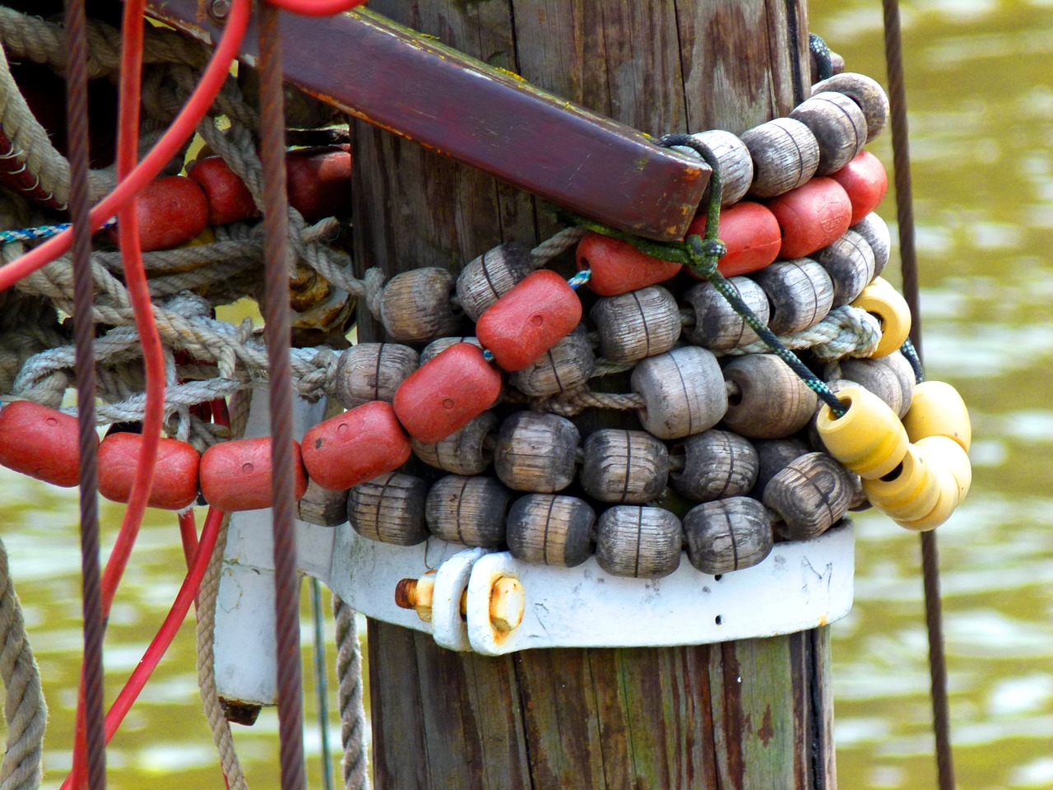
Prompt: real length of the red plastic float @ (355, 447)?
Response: Around 0.2 feet long.

